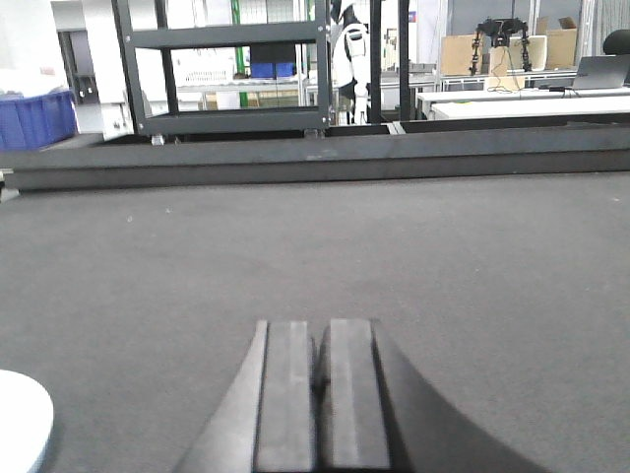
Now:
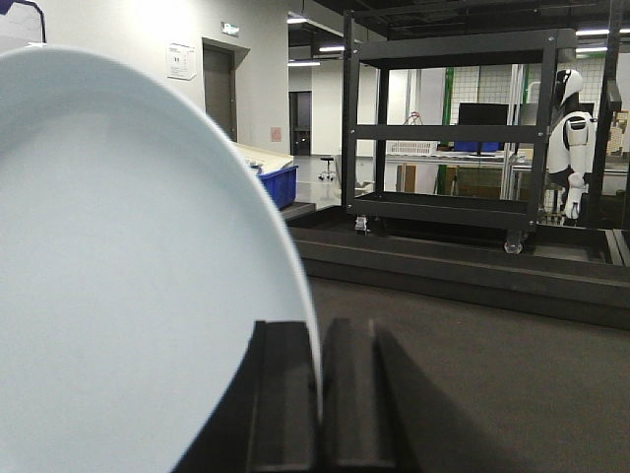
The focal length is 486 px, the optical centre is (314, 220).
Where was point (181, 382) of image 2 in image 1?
out of view
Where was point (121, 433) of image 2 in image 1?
out of view
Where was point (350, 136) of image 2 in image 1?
[127, 45]
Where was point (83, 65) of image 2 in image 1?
out of view
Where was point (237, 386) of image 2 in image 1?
on the gripper
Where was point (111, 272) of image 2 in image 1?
out of view
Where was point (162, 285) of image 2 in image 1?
out of view
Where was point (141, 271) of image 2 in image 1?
out of view
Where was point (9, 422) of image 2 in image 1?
out of view
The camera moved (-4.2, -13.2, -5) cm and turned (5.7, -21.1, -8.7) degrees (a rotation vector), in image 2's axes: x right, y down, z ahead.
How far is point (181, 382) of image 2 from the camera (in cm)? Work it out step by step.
In image 1: out of view, so can't triangulate
Depth ≈ 16.4 cm
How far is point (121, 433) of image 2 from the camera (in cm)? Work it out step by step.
In image 1: out of view, so can't triangulate
Depth ≈ 16.8 cm
